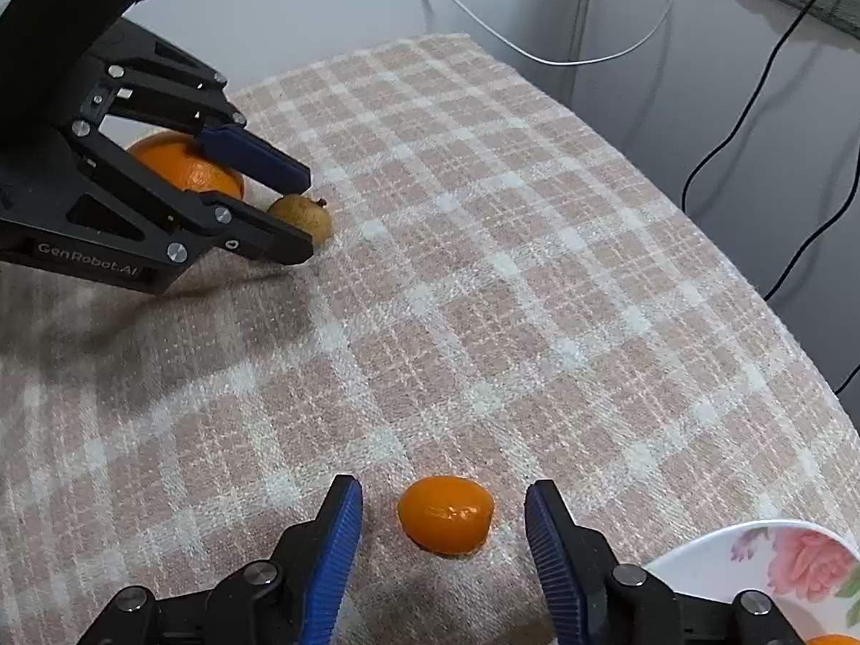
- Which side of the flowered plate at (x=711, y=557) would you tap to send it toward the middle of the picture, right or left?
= right
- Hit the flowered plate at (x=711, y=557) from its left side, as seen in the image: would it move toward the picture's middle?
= no
